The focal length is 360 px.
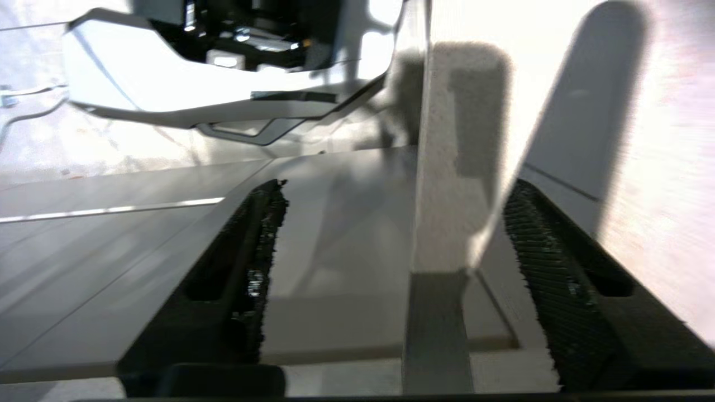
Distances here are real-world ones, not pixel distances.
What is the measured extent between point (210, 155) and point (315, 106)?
437 mm

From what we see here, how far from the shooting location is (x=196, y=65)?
0.637 m

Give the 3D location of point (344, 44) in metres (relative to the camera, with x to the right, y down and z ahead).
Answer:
(-0.020, -0.259, 0.593)

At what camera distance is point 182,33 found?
0.680 meters

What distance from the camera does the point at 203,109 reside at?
0.656 meters

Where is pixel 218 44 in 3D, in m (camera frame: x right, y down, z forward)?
(-0.266, -0.302, 0.691)

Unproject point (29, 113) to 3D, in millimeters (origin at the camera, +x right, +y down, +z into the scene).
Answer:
(-862, -233, 943)

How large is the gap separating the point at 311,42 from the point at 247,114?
17.4 centimetres

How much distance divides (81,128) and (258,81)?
615mm

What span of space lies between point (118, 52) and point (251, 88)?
235 mm

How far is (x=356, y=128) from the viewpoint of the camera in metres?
0.928

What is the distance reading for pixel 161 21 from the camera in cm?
65.7

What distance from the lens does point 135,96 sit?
64.4 centimetres

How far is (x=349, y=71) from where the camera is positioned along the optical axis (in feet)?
2.001

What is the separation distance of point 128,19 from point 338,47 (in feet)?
1.200

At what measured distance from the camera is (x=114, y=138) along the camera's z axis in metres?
0.923

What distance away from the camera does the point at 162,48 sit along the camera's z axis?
0.625 m

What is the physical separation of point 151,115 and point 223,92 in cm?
14.5
